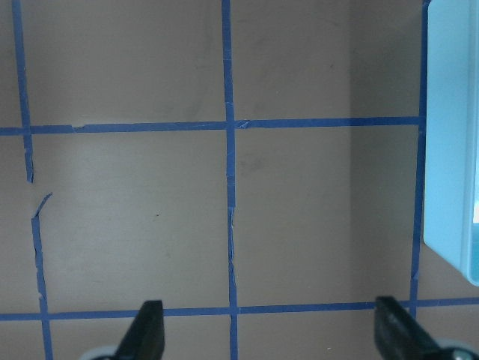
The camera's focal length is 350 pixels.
> Operator check: the bin at <448, 149> left or right of TCP?
right
> how far is the bin at <448, 149> off the gripper line vertically in the hand cam
Answer in centimetres. Positive means up.
7.1
> How far ahead of your fingertips is the bin at <448, 149>, counting only the way the gripper faces in centimetres?
22.7
